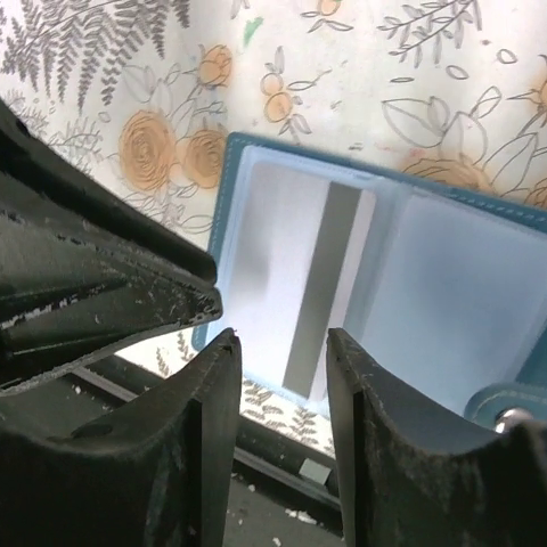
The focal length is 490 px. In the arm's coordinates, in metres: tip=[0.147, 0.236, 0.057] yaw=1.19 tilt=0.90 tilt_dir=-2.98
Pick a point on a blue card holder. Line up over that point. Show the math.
Blue card holder: at (478, 285)
Going straight down, the gripper lands at: (345, 315)
Error right in the image: about 0.048 m
Error up in the image: about 0.016 m
Image right, in the arm's axes = (cos(yaw), sin(yaw)) = (cos(1.19), sin(1.19)) = (0.372, 0.928)
Image up, in the arm's axes = (-sin(yaw), cos(yaw)) = (-0.928, 0.372)
Move = error right * image right + error up * image up = 0.048 * (0.372, 0.928) + 0.016 * (-0.928, 0.372) = (0.003, 0.050) m
Target = tip + move = (0.147, 0.236) + (0.003, 0.050) = (0.150, 0.286) m
Length of the move = sqrt(0.003^2 + 0.050^2) = 0.050 m
Already lined up (within 0.02 m)? 0.050 >= 0.02, so no
